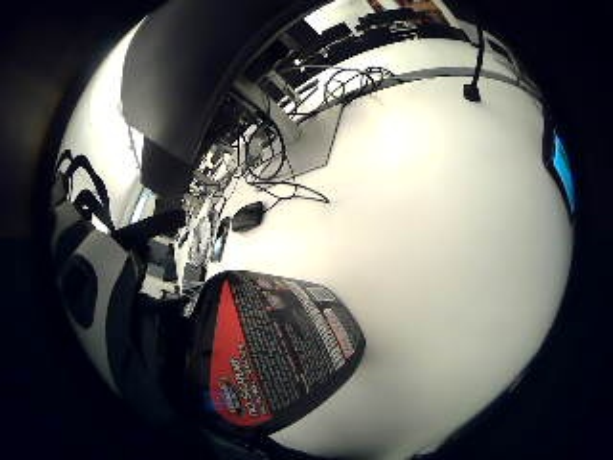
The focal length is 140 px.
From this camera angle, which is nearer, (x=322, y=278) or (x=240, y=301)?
(x=240, y=301)

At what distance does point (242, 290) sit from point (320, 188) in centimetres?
18.9

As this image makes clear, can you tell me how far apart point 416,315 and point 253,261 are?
0.255m

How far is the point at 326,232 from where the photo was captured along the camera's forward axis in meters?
0.188

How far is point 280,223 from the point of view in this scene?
0.825 ft

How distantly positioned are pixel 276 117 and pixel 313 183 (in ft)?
0.669

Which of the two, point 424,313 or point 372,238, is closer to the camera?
point 424,313

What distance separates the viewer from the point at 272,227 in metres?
0.259

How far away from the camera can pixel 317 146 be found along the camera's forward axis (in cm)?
27.6

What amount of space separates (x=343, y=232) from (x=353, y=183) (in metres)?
0.076

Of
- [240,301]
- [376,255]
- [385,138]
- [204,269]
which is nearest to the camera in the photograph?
[240,301]

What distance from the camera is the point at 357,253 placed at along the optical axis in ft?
0.502

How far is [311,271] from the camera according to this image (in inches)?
6.90

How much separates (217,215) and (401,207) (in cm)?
52.3

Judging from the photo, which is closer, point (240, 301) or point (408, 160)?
point (240, 301)

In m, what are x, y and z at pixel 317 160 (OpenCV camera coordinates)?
(0.011, -0.114, 0.256)

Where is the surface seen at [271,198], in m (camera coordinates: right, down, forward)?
(-0.084, -0.049, 0.297)

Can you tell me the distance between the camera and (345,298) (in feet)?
0.452

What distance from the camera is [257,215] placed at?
278 mm

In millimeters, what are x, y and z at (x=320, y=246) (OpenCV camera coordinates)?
(13, 32, 185)

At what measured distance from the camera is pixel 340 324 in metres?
0.100

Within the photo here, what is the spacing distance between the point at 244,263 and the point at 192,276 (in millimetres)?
285

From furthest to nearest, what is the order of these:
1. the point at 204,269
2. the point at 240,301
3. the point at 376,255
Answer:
the point at 204,269 > the point at 376,255 > the point at 240,301
